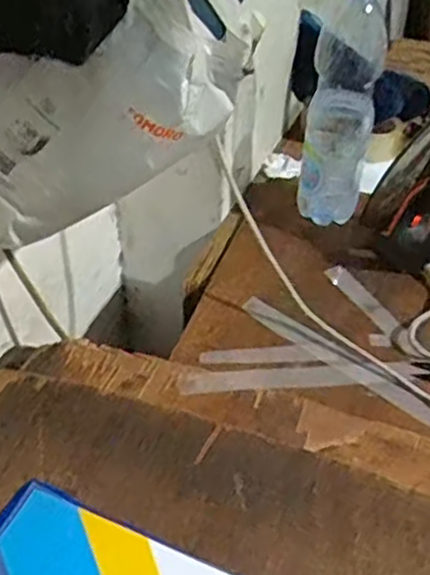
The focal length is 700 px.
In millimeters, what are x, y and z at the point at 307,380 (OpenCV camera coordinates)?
(107, 108, 810)

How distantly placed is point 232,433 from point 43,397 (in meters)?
0.210

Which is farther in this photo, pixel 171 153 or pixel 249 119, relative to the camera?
pixel 249 119

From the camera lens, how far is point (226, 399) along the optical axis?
0.779 meters

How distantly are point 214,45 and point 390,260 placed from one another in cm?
53.1

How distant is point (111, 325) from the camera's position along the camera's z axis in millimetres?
1246

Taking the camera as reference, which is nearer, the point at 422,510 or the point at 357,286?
the point at 422,510

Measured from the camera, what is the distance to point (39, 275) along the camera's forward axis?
977 mm

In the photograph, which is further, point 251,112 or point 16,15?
point 251,112

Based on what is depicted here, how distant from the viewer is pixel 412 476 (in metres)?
0.710

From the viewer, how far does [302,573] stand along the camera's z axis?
0.630 metres

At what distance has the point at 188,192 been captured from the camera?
1.016m

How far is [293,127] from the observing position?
1.352 meters

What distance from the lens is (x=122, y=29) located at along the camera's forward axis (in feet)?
1.671

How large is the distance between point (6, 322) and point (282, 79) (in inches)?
23.06

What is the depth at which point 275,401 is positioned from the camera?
782 mm

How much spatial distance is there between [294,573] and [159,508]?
14.3 cm

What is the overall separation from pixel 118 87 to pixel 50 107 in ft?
0.198

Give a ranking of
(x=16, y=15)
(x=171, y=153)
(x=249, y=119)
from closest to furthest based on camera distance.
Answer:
1. (x=16, y=15)
2. (x=171, y=153)
3. (x=249, y=119)

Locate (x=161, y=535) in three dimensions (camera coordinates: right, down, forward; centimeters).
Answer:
(-5.1, 23.4, 66.1)

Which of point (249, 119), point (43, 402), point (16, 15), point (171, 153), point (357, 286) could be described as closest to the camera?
point (16, 15)

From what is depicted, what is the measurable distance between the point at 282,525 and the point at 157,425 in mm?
169

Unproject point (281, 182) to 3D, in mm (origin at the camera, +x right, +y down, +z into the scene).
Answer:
(102, -159, 1075)
